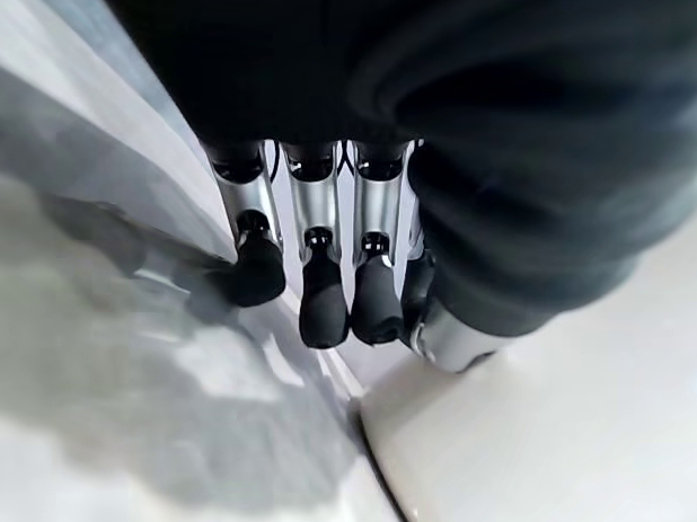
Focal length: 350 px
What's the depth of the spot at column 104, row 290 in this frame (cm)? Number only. 6.7
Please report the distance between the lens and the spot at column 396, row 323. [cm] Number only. 11.4
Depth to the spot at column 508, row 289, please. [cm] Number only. 7.3
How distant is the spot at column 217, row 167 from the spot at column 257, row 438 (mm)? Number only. 80
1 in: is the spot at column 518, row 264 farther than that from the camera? yep
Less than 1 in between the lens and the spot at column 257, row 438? nope
